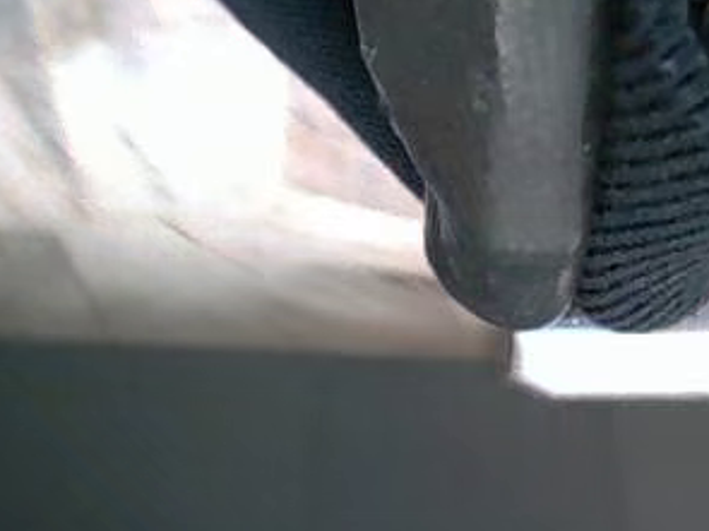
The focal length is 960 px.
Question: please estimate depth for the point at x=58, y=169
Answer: Measured from the camera, the point at x=58, y=169 is 125.0 centimeters away.

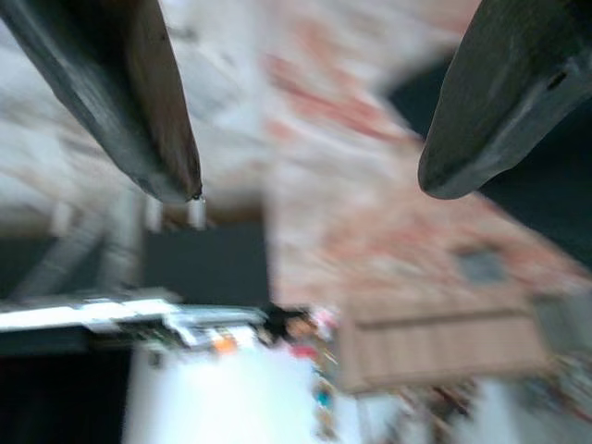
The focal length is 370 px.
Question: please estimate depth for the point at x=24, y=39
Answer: Measured from the camera, the point at x=24, y=39 is 6.0 centimeters away.

